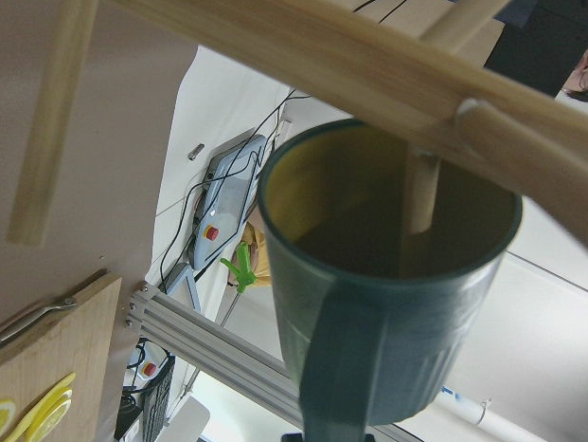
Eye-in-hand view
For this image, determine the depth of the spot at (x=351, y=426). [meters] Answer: roughly 0.106 meters
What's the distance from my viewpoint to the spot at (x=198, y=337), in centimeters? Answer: roughly 55.0 centimeters
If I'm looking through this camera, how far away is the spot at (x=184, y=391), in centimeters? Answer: roughly 166.8 centimeters
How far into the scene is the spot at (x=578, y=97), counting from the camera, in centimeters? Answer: roughly 134.2 centimeters
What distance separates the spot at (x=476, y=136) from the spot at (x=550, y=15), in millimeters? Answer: roughly 867 millimeters
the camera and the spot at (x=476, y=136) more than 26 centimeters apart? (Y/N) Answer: N
